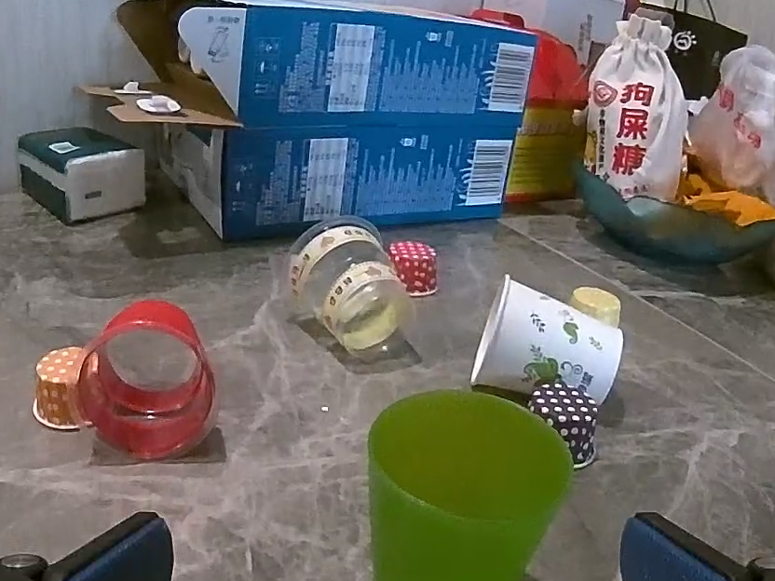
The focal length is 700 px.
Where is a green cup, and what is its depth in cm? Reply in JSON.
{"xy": [469, 479], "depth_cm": 28.1}
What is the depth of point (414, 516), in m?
0.23
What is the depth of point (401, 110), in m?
0.61
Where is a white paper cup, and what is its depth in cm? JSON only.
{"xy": [537, 340], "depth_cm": 40.3}
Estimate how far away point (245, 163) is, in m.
0.57
